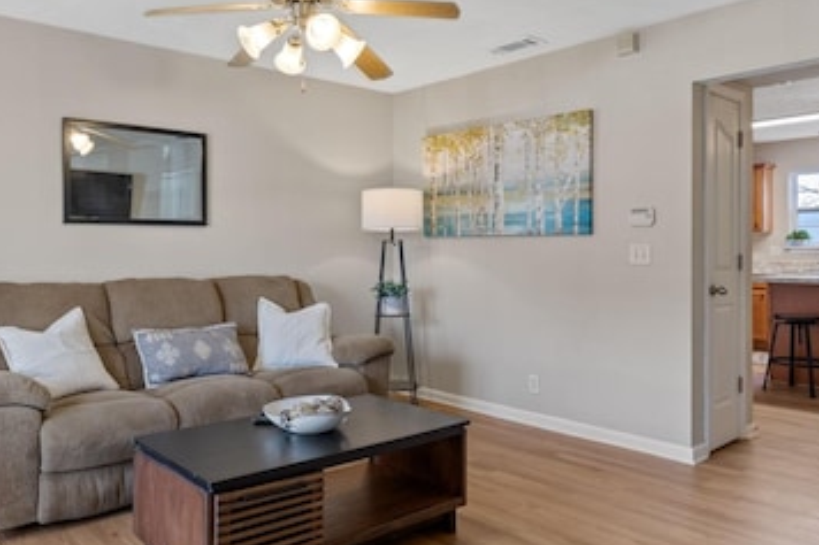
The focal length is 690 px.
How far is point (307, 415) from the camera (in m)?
2.654
